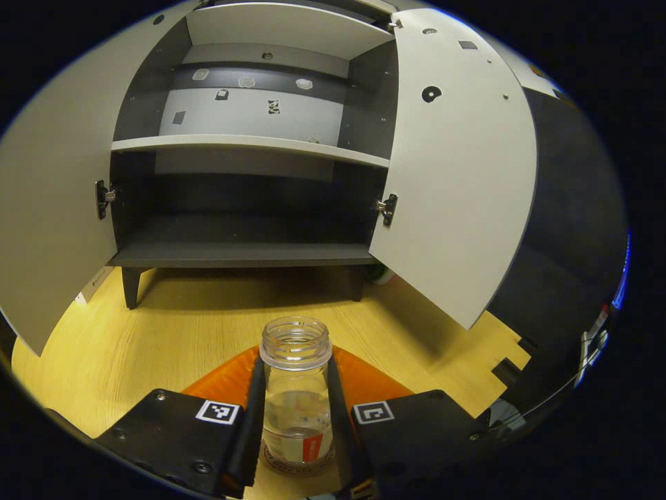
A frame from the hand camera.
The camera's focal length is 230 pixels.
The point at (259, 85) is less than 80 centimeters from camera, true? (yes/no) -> yes
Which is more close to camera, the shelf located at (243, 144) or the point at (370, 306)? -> shelf located at (243, 144)
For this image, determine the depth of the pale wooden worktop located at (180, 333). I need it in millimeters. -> 275
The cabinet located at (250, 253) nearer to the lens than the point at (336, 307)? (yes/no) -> yes
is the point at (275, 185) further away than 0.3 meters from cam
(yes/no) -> yes
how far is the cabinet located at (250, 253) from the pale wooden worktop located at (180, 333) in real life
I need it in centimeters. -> 19.7
